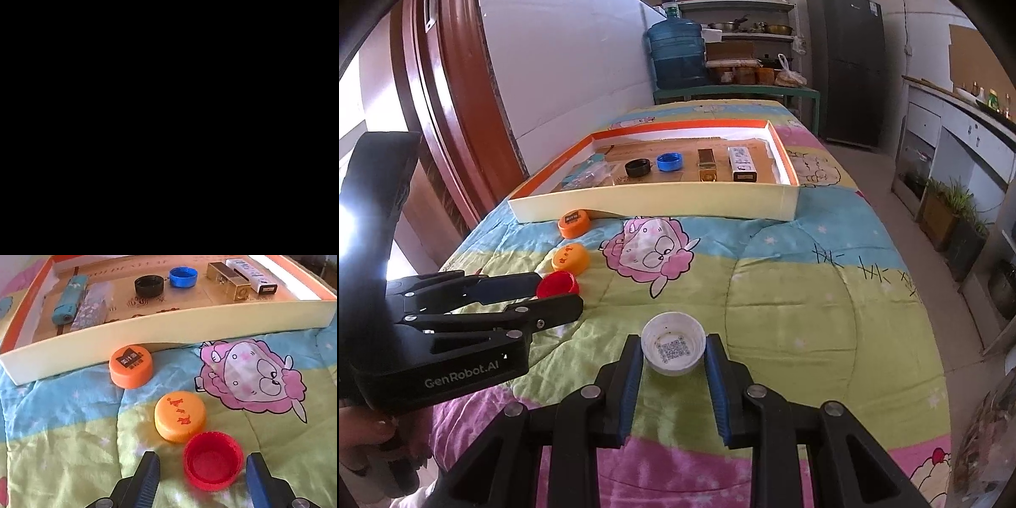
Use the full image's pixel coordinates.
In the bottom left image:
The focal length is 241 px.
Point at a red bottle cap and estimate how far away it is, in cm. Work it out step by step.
Location: (213, 466)
Opposite edges: (213, 431), (213, 491)
Size in pixels = 491 - 431 = 60 px
Real size ≈ 3.1 cm
Depth = focal length × real size / size in pixels = 241 × 3.1 / 60 = 12.5 cm
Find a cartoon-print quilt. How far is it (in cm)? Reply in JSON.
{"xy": [61, 440], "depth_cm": 12.7}
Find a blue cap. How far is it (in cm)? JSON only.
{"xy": [183, 277], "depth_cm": 24.9}
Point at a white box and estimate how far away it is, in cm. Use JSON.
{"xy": [251, 275], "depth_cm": 24.9}
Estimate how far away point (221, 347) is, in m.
0.179
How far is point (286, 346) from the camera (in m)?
0.190
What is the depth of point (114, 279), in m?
0.245
